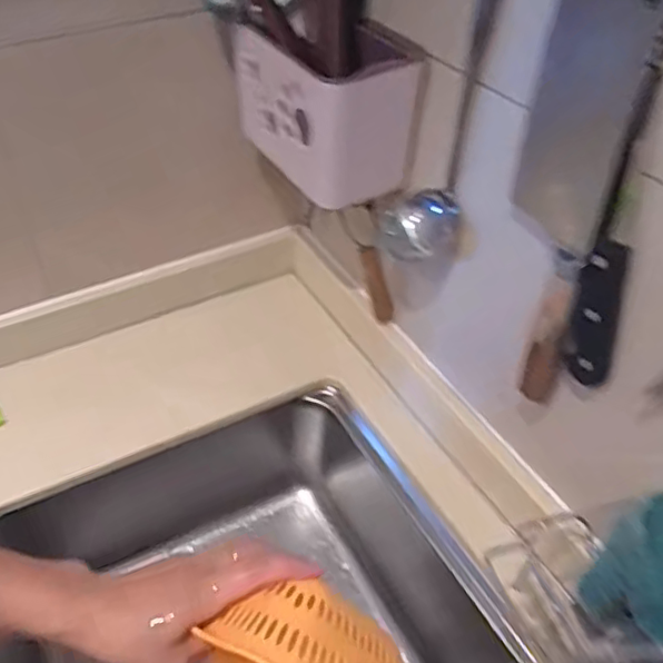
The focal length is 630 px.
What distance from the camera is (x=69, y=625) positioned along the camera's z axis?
1.135 feet

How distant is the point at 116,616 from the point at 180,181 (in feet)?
1.939

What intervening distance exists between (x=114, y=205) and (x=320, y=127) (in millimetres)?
377

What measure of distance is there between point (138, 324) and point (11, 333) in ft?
0.505

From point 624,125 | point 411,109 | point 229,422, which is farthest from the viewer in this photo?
point 229,422

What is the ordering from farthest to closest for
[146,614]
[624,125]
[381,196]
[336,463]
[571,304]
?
1. [336,463]
2. [381,196]
3. [571,304]
4. [624,125]
5. [146,614]

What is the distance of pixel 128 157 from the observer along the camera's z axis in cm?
74.9

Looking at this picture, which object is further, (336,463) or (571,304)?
(336,463)

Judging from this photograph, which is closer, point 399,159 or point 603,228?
point 603,228

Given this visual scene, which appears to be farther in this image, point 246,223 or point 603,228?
point 246,223

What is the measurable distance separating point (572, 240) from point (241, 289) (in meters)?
0.485

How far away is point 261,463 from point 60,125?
49.3 centimetres

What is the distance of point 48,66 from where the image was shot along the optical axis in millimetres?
576

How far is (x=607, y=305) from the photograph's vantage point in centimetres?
45.9

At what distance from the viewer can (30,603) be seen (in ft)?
1.127

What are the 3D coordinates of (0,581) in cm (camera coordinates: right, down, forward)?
(-19.2, 14.5, 34.4)

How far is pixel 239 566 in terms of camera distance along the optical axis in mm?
372

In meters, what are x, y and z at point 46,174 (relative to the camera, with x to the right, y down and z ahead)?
(-0.339, -0.187, 0.708)

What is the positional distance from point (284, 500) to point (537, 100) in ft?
1.894

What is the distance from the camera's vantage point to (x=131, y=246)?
2.785ft

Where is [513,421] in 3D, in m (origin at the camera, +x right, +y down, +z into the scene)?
(0.160, 0.081, 0.601)

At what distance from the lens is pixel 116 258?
2.781ft

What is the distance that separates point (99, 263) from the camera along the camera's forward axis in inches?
33.01
